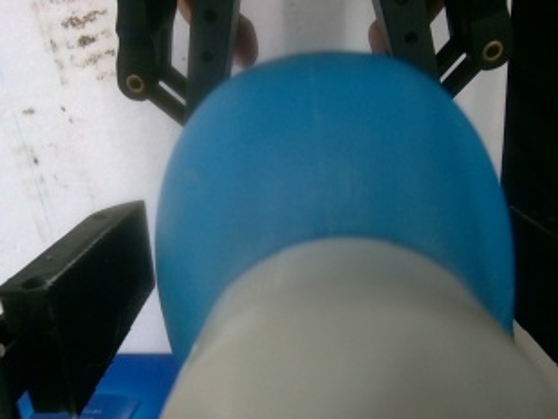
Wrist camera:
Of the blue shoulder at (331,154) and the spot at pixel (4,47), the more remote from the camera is the spot at pixel (4,47).
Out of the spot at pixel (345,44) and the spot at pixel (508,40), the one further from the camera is the spot at pixel (345,44).
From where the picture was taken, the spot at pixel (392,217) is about 7.2 centimetres away.
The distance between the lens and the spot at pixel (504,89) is 22.0 centimetres.
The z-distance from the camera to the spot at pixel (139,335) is 29.3 centimetres.
